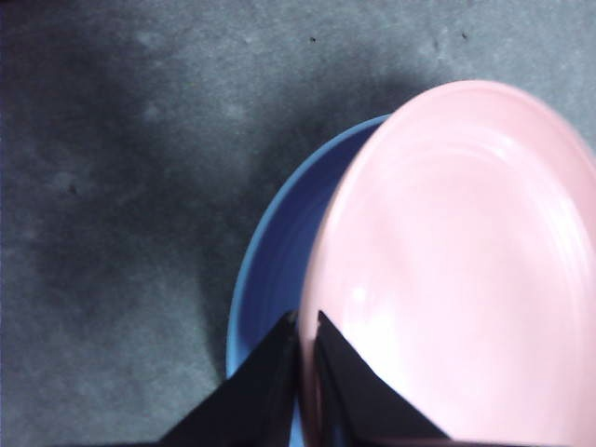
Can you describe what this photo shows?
A pale pink plate is held at the front by a dark gripper, whose jaws show at the bottom edge. Behind it is a blue dish, partly hidden from view. Both are seen from above over a dark, mottled surface.
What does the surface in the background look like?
It is a dark grey, mottled surface with some small specks.
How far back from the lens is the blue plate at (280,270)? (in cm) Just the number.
16.0
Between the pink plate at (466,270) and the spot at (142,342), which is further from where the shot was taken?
pink plate at (466,270)
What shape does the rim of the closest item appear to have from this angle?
A smooth, curved oval
